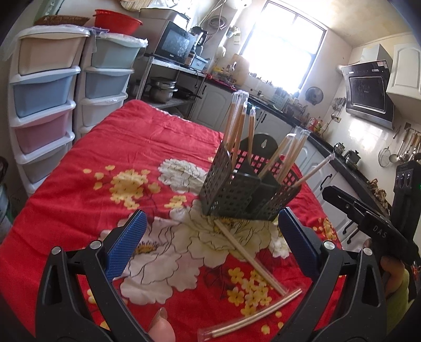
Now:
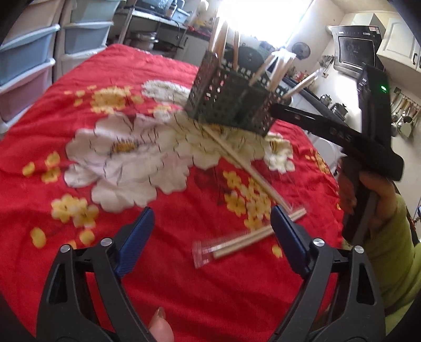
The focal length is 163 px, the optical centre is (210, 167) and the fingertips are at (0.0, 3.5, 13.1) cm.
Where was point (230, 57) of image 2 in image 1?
[244, 146]
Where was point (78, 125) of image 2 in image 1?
[101, 223]
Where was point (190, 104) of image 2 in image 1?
[204, 196]
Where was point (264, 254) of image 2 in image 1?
[253, 332]
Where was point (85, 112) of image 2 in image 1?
[105, 200]
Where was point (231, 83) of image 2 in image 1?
[243, 183]
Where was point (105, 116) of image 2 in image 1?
[126, 216]
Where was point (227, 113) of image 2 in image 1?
[238, 207]
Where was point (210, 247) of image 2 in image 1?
[210, 331]
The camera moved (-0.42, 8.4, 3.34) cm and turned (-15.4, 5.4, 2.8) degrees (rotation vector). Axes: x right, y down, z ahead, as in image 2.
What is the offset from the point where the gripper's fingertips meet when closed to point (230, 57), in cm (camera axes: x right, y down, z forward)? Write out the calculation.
Match in image 1: (244, 146)
Lens distortion: too large to triangulate
Estimated depth ≈ 24.7 cm
Right of the camera ≈ 3.7 cm
Down from the camera ≈ -20.3 cm
Offset = (right, down, depth) − fingertips = (3.7, -20.3, 24.7) − (0.0, 3.5, 13.1) = (3.7, -23.8, 11.6) cm
Between the fingers? no
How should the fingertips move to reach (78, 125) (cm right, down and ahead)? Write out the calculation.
Match in image 1: (101, 223)
Lens distortion: too large to triangulate
Estimated depth ≈ 13.8 cm
Right of the camera ≈ -15.4 cm
Down from the camera ≈ -5.0 cm
Offset = (right, down, depth) − fingertips = (-15.4, -5.0, 13.8) − (0.0, 3.5, 13.1) = (-15.4, -8.5, 0.7) cm
Between the fingers? no
